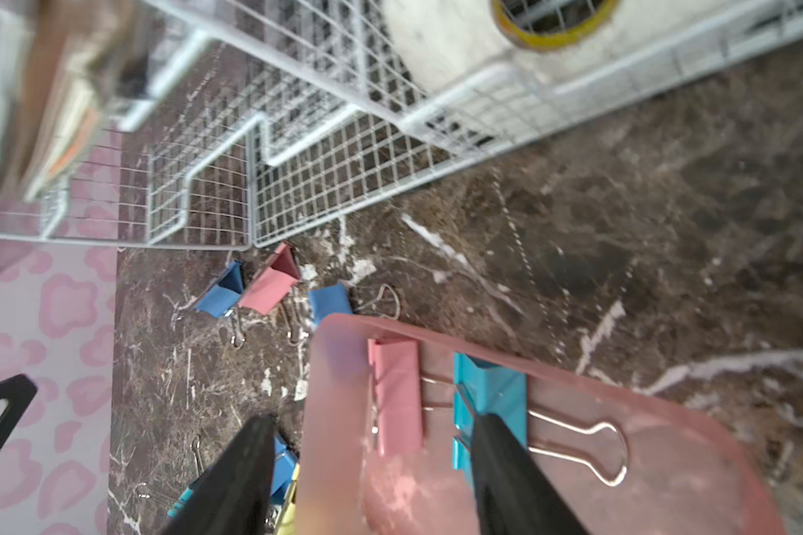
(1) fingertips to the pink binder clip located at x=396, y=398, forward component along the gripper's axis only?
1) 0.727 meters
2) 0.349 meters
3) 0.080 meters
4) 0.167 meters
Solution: 3)
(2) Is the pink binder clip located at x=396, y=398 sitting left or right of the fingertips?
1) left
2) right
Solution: 2)
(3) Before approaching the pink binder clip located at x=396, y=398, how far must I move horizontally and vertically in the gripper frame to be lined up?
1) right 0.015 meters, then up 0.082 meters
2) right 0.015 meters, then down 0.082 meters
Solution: 2)
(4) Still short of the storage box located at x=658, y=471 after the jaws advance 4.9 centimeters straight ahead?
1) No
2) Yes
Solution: 1)
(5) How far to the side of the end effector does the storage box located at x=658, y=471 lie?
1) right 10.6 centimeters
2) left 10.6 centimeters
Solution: 1)
